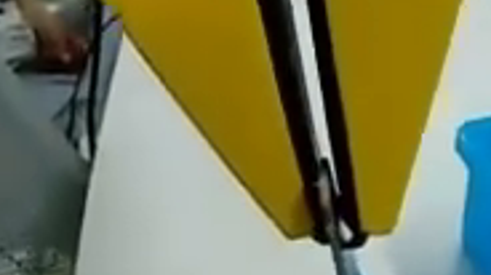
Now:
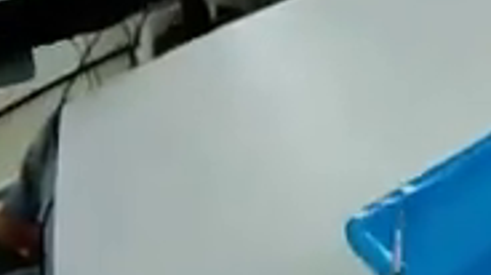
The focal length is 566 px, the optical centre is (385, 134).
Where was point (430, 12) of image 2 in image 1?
out of view
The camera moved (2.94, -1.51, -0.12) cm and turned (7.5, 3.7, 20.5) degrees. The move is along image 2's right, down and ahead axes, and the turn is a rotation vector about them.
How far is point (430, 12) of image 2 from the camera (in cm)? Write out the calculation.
In image 1: out of view, so can't triangulate
Depth ≈ 55.7 cm
